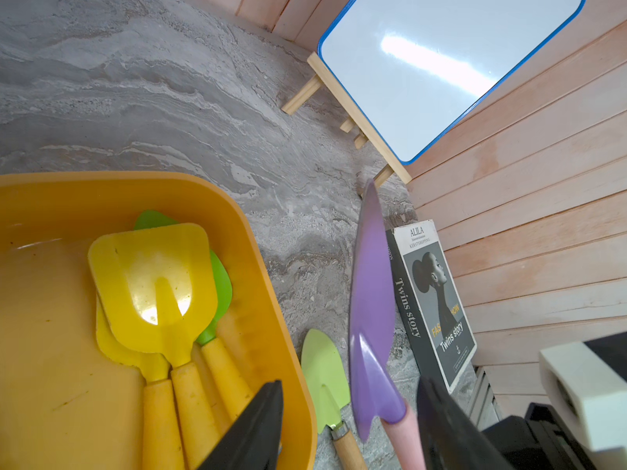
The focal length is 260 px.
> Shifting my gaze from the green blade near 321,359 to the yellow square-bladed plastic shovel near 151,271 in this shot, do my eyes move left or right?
Left.
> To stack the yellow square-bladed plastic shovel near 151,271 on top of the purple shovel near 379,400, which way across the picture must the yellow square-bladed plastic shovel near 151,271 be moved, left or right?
Right.
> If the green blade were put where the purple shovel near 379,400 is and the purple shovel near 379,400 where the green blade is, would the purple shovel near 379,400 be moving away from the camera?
Yes.
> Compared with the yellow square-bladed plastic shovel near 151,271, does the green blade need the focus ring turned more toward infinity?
Yes.
